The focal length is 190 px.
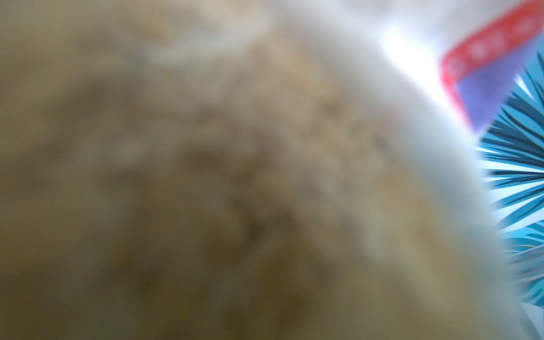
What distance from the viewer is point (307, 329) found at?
0.197 ft

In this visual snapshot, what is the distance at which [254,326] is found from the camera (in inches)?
2.21

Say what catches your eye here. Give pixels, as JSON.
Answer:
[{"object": "pouch", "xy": [235, 176]}]

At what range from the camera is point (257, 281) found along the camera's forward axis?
6.3cm
